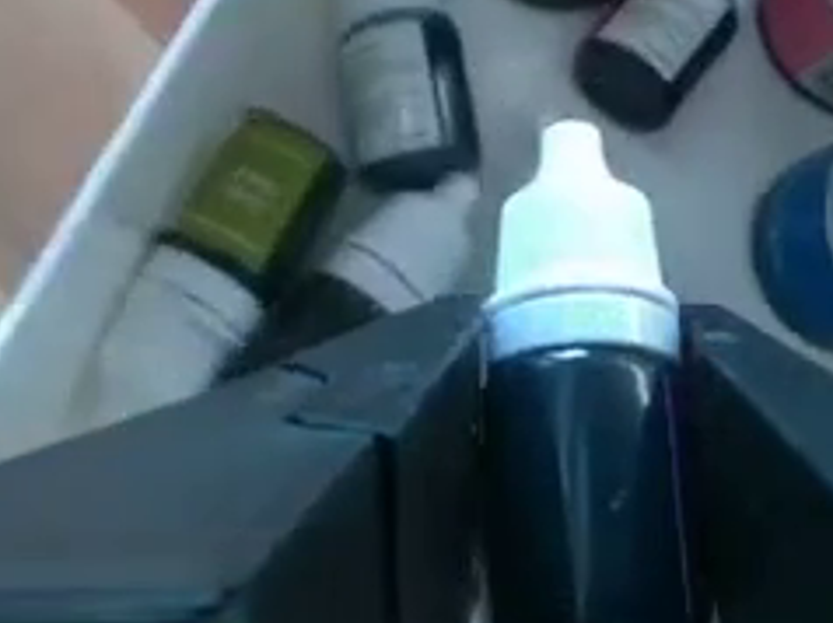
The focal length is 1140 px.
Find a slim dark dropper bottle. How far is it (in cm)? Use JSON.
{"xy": [575, 362], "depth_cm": 9.3}
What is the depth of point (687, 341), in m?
0.098
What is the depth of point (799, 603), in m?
0.075
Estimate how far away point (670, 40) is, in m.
0.179
